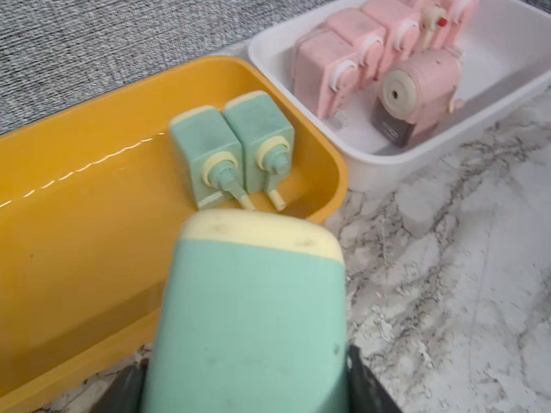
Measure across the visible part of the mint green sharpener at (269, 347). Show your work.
True size ≈ 4.4 cm
Endpoints: (154, 349), (347, 346)
Apparent size = √((347 − 154)² + (349 − 346)²) = 193 px
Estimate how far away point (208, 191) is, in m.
0.337
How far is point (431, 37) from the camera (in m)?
0.457
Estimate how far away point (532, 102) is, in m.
0.432
